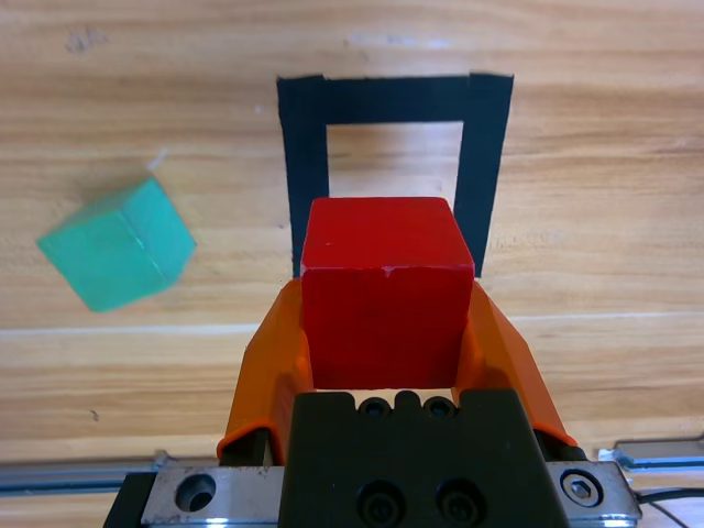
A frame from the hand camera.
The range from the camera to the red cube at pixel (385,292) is ten centimetres.
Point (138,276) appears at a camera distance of eighteen centimetres.
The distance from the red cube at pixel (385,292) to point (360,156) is eleven centimetres.
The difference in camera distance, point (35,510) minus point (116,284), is fourteen centimetres.
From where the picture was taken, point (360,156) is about twenty centimetres away.
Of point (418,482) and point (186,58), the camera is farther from point (186,58).
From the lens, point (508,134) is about twenty centimetres away.
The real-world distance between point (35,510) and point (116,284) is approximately twenty-seven centimetres.
